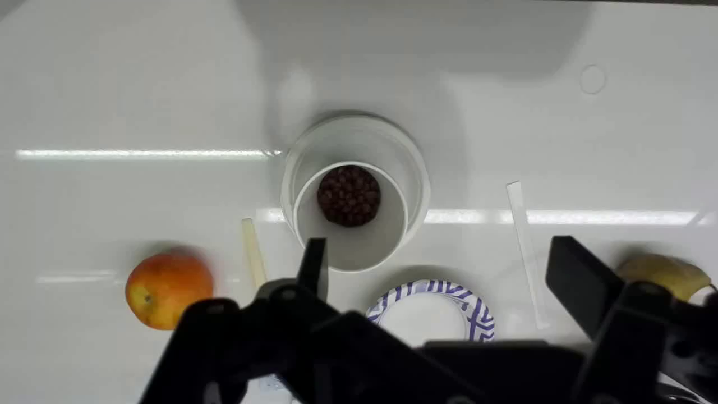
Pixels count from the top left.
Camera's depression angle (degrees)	78
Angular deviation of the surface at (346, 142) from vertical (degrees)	31
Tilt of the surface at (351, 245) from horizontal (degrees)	58
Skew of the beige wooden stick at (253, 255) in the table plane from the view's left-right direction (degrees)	79
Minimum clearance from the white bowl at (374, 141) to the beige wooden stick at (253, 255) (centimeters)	4
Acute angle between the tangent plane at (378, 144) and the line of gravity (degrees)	35
